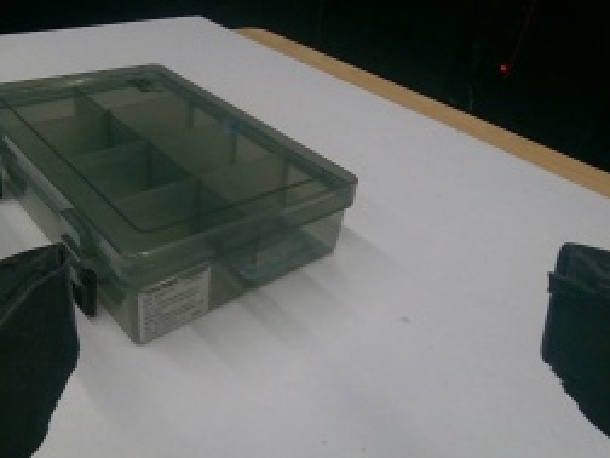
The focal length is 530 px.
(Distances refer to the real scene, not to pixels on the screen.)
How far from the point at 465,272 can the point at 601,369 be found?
8.77 inches

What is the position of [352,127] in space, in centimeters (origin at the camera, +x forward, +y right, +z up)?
(44.3, 3.8, 8.4)

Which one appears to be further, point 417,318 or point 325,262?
point 325,262

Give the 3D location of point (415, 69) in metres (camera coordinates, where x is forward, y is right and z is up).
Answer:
(1.702, 0.345, 0.505)

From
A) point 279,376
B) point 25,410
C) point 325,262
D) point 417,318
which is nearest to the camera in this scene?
point 25,410

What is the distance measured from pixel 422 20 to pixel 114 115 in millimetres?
1496

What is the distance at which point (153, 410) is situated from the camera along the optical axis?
19.5 centimetres

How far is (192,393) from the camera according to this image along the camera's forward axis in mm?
204

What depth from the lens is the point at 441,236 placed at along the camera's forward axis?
0.33m

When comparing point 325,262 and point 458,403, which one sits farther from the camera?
point 325,262

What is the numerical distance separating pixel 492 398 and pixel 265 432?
9.9 centimetres

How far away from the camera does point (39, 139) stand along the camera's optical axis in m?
0.26

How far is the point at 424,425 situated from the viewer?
21.1 cm

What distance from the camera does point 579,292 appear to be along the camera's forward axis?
0.281 ft

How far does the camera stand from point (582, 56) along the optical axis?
158.6 cm

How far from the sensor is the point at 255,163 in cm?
28.5

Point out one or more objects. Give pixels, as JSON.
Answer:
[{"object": "box", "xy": [153, 180]}]

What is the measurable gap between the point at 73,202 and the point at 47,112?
12.3 cm
